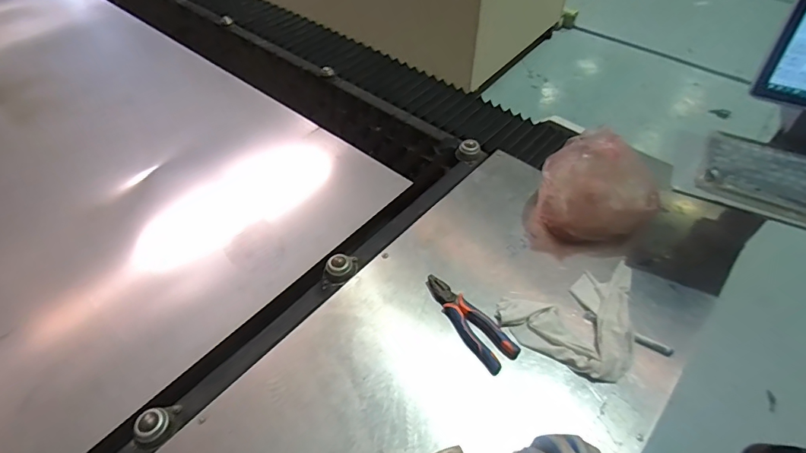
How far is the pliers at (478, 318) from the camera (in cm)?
78.1
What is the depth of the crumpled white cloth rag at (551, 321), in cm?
78.6
